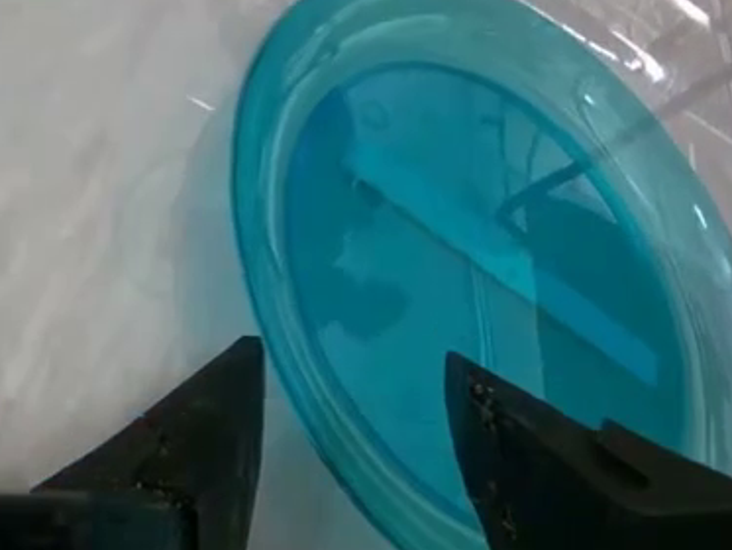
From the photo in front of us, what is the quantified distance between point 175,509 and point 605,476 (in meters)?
0.042

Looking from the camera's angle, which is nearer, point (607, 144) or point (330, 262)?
point (330, 262)

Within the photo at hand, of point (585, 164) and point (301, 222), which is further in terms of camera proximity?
point (585, 164)

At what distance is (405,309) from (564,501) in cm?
9.2

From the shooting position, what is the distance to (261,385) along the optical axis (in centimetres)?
9.5

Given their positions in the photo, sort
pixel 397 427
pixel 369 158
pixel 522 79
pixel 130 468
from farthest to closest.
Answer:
pixel 522 79 → pixel 369 158 → pixel 397 427 → pixel 130 468

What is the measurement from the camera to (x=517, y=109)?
21.9 centimetres

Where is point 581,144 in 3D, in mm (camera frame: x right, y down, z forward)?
(74, -46, 230)

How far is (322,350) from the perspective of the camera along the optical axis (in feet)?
0.472

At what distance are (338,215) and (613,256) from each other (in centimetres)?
10.4

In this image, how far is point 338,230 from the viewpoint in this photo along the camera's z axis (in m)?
0.158

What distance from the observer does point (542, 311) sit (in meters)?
0.188

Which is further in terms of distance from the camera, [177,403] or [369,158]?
[369,158]

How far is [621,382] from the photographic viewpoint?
0.641 ft

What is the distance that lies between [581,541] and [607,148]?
19.6 cm

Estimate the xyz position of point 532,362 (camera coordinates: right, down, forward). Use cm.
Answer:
(4.3, 2.3, 17.7)

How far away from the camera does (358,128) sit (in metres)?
0.174

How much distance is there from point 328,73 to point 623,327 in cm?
11.8

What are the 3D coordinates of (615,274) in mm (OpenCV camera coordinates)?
(78, -1, 214)

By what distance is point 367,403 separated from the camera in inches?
5.72

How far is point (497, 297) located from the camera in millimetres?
180

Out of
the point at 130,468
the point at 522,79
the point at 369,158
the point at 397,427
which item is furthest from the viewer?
the point at 522,79
